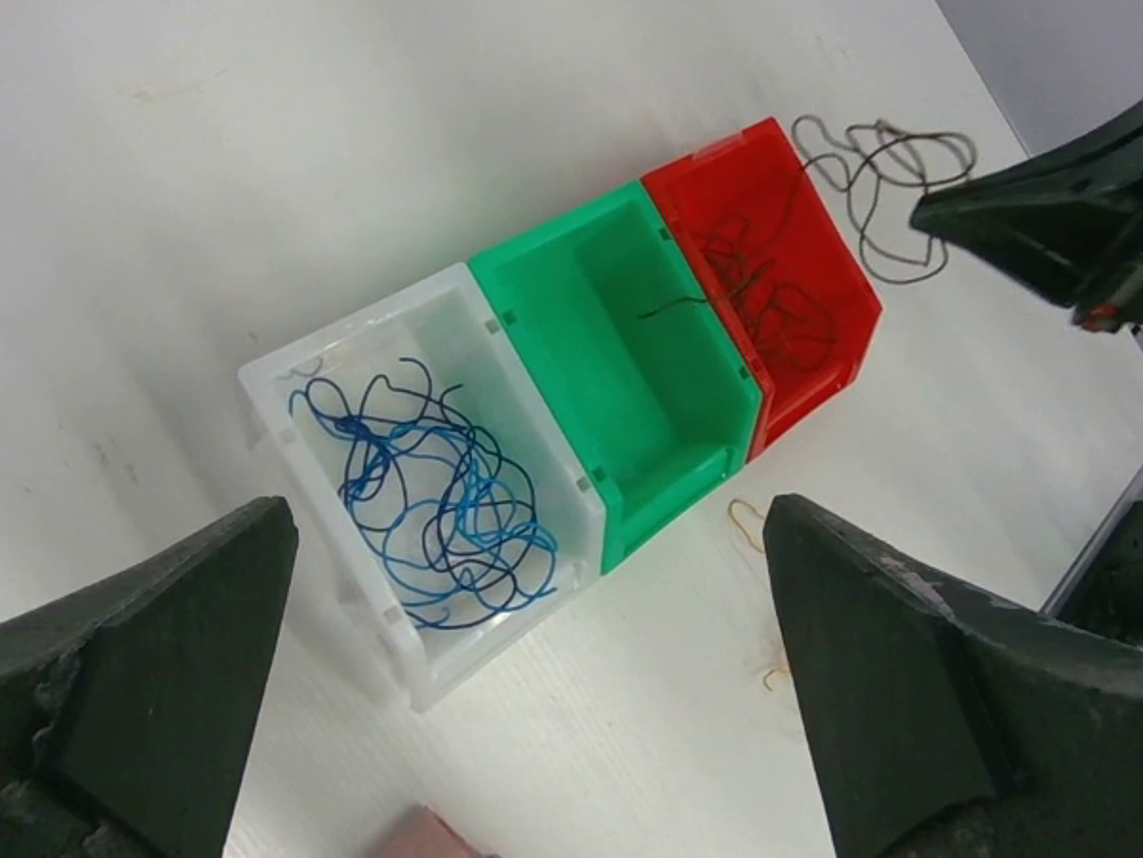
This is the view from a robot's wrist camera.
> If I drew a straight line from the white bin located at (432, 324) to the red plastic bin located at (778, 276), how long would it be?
around 252 mm
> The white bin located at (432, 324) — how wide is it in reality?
around 121 mm
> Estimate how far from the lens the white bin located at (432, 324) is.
around 429 mm
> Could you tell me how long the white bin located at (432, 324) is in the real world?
around 178 mm
